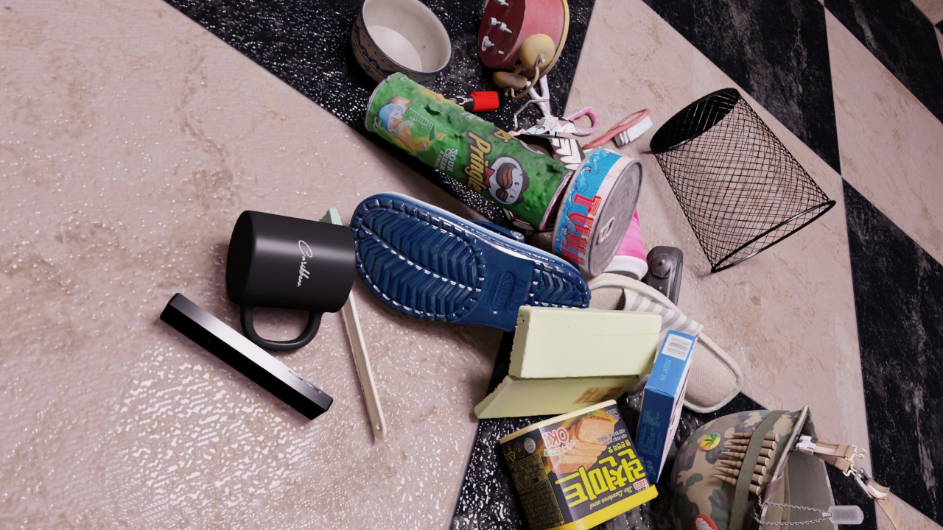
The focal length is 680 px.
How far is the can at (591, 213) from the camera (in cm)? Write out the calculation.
Edges: (634, 157), (586, 276)
Actual size across the line of sight ~ 13.4 cm
Size in pixels = sqrt((634 - 586)**2 + (276 - 157)**2) = 128 px
Depth = focal length * actual size / size in pixels = 680 * 13.4 / 128 = 71.2 cm
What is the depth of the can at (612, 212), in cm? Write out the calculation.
Edges: (599, 148), (594, 276)
Actual size across the line of sight ~ 15.7 cm
Size in pixels = sqrt((599 - 594)**2 + (276 - 148)**2) = 128 px
Depth = focal length * actual size / size in pixels = 680 * 15.7 / 128 = 83.4 cm
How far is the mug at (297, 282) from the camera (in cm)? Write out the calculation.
Edges: (288, 216), (288, 351)
Actual size across the line of sight ~ 11.5 cm
Size in pixels = 351 - 216 = 135 px
Depth = focal length * actual size / size in pixels = 680 * 11.5 / 135 = 57.9 cm
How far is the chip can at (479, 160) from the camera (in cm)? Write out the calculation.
Edges: (372, 93), (556, 200)
Actual size across the line of sight ~ 22.2 cm
Size in pixels = sqrt((556 - 372)**2 + (200 - 93)**2) = 213 px
Depth = focal length * actual size / size in pixels = 680 * 22.2 / 213 = 70.9 cm
